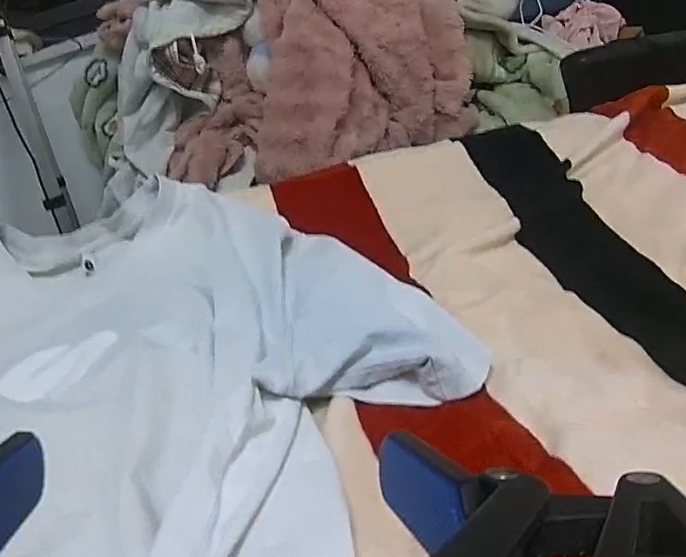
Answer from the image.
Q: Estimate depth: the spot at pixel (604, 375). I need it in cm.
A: 37.9 centimeters
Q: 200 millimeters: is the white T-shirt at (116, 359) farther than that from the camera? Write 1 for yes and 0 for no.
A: 1
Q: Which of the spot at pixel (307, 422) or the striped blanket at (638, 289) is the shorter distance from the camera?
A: the spot at pixel (307, 422)
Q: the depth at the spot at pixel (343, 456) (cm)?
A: 33.8 centimeters
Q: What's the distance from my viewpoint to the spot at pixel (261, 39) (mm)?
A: 1178 millimeters
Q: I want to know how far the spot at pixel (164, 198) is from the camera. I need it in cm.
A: 60.3 centimeters
